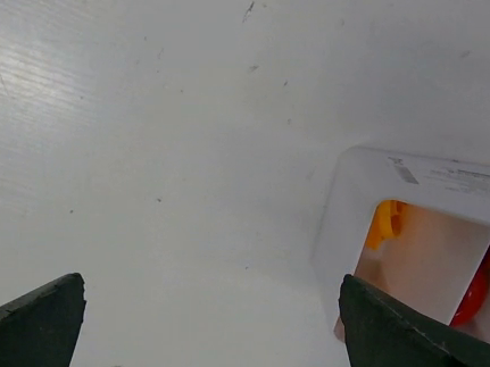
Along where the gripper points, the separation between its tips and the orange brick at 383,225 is 9.7 centimeters.
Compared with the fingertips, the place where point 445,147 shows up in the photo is higher.
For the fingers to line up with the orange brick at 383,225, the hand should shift 10.1 centimeters right.
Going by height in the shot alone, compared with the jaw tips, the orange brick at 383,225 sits higher.
